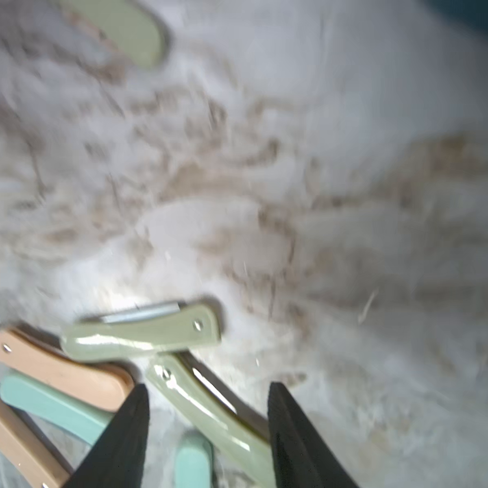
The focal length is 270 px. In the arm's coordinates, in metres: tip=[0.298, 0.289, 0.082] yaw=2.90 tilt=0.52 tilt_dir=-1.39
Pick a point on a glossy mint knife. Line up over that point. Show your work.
Glossy mint knife: pixel (162, 327)
Where the gripper would land: (235, 340)
Offset right in the image ≈ -0.040 m
Offset up in the image ≈ 0.006 m
Image right, in the arm's axes = (cos(yaw), sin(yaw)) = (cos(2.90), sin(2.90)) = (-0.971, 0.239)
Image up, in the arm's axes = (-sin(yaw), cos(yaw)) = (-0.239, -0.971)
Move = offset right × image right + offset up × image up = -0.040 × (-0.971, 0.239) + 0.006 × (-0.239, -0.971) = (0.037, -0.015) m
Goal = tip + move = (0.298, 0.289) + (0.037, -0.015) = (0.335, 0.274) m
Distance to move = √(0.037² + (-0.015)²) = 0.040 m
Lined up before moving (within 0.02 m)? 0.040 ≥ 0.02, so no
